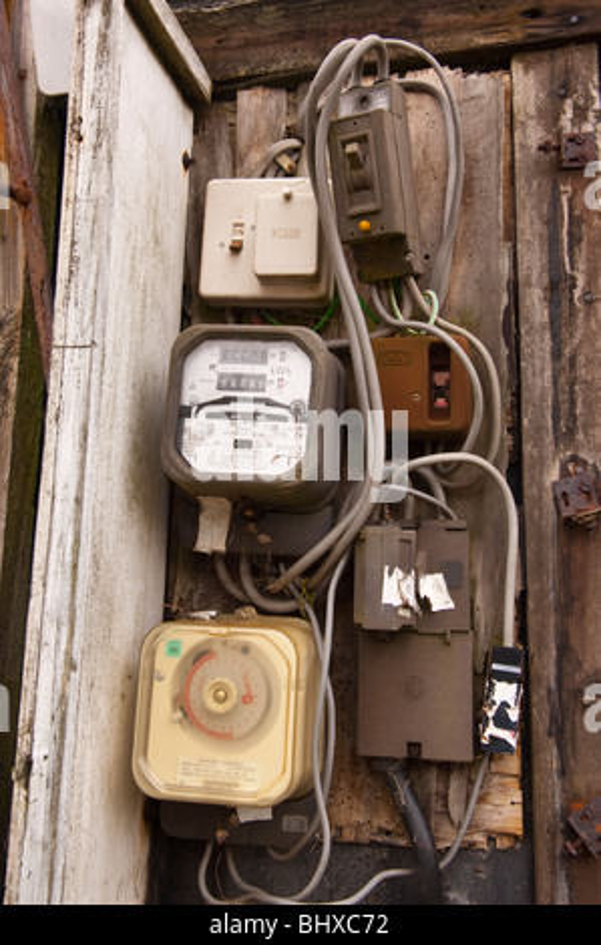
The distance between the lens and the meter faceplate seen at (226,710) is 938 millimetres.
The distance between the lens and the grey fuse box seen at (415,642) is 1006 millimetres.
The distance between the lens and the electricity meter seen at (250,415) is 970 millimetres.
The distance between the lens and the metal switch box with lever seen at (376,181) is 1024 millimetres.
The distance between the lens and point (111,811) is 963 millimetres.
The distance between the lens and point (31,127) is 1113 millimetres.
